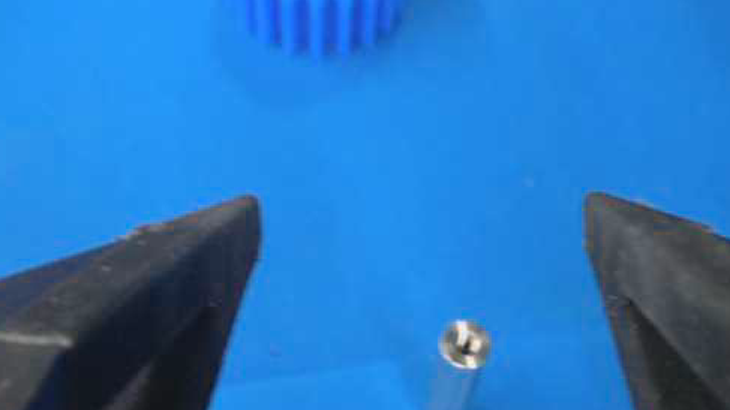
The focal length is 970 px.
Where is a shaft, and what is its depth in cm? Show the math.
Pixel: (454, 376)
Opposite edges: (436, 369), (475, 384)
Size in pixels = sqrt((475 - 436)^2 + (384 - 369)^2) = 42 px
Real size: about 1.0 cm
Distance from the camera = focal length * real size / size in pixels = 970 * 1.0 / 42 = 23.1 cm
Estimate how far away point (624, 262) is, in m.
0.133
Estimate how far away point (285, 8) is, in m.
0.318
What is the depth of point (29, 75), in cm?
32.0
